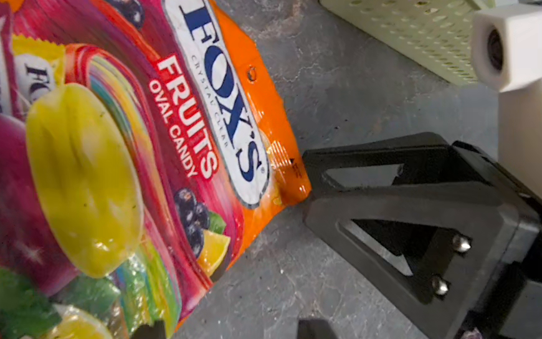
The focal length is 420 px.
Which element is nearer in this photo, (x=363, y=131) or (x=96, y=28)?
(x=96, y=28)

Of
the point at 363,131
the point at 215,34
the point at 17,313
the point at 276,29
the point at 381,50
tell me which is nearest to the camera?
the point at 17,313

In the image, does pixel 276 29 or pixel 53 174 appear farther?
pixel 276 29

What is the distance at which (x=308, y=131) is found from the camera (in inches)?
10.20

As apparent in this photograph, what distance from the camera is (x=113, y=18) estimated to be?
13.0 centimetres

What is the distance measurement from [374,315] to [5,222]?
24.4 centimetres

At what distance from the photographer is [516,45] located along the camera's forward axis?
172mm

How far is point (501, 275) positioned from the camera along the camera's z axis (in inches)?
7.35

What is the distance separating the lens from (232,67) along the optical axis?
0.602 ft

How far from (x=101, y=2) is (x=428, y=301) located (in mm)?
175

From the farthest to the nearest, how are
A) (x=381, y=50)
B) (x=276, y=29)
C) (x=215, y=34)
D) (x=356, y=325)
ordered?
(x=381, y=50), (x=356, y=325), (x=276, y=29), (x=215, y=34)

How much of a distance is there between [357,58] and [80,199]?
0.250m

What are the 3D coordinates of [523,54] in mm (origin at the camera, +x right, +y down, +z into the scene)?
(99, -44, 174)

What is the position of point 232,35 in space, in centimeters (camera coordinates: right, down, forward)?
(-1.9, -5.9, 18.9)

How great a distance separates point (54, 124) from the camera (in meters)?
0.110

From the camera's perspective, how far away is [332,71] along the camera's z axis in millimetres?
288

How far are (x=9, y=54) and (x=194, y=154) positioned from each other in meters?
0.069

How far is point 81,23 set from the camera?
0.121 meters

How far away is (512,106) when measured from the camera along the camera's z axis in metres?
0.202

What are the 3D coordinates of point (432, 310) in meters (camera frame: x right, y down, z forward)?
(0.067, 0.054, 0.197)

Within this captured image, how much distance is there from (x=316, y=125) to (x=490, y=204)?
11.2 cm

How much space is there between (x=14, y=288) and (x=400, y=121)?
12.50 inches

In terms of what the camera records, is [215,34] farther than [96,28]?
Yes
